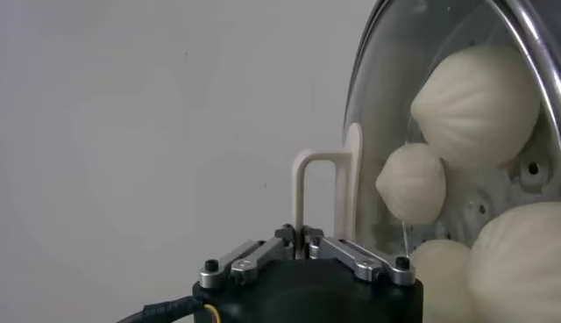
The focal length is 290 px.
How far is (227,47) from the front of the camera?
484 millimetres

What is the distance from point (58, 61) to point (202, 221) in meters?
0.379

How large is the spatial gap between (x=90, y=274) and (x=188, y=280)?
195 mm

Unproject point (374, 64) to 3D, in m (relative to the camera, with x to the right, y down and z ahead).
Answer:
(0.088, -0.095, 0.269)

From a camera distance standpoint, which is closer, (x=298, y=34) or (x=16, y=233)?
(x=298, y=34)

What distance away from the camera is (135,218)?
547 millimetres

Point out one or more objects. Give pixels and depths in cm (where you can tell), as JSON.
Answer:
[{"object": "lid", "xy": [381, 96]}, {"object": "handle", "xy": [320, 181], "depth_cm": 53.0}]

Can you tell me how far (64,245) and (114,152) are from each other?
21.7 cm

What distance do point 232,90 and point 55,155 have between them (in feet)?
1.161

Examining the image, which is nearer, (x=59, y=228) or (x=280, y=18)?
(x=280, y=18)

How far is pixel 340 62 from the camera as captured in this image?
0.487m

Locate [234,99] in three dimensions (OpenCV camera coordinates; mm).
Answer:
(-80, -115, 502)

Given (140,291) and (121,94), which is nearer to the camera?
(121,94)

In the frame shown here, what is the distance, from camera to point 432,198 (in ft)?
0.813

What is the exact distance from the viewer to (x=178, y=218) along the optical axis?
54.6cm

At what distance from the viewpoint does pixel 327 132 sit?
512 mm

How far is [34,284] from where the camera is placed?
0.575 meters

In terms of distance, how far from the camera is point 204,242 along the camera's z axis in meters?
0.554
